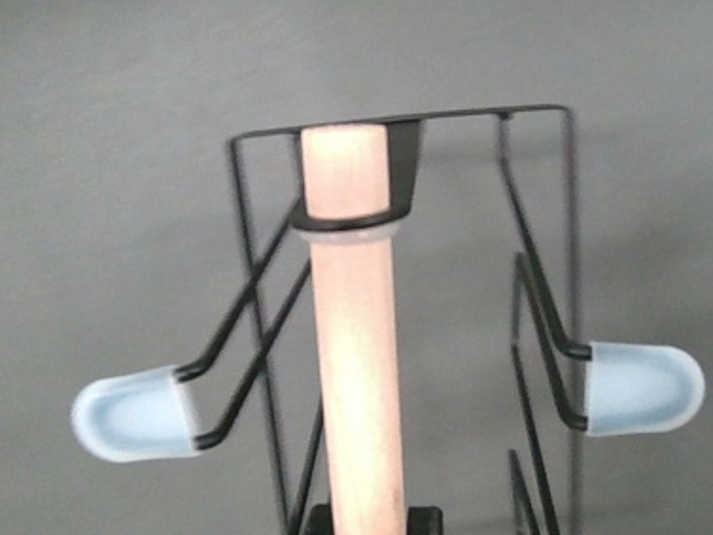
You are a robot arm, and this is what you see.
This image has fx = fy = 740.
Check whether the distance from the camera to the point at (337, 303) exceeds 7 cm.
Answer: yes
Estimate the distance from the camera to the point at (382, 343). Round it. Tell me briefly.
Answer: The depth is 12 cm.
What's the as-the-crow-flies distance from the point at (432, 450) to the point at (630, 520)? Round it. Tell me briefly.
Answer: Straight line: 14 cm.
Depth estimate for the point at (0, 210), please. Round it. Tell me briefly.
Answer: About 44 cm.
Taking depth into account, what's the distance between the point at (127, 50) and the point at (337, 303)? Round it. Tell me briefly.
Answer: Somewhere around 35 cm.
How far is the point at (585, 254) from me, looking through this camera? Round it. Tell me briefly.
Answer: Around 42 cm.
